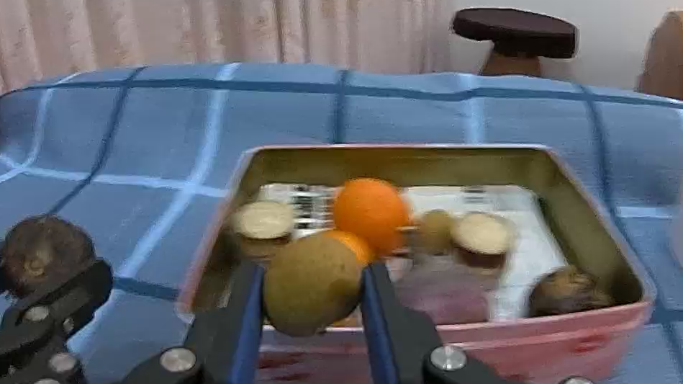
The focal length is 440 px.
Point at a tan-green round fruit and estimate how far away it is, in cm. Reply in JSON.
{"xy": [311, 288], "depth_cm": 10.7}
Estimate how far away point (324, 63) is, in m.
1.743
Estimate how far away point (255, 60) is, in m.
1.437
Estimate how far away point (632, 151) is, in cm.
27.4
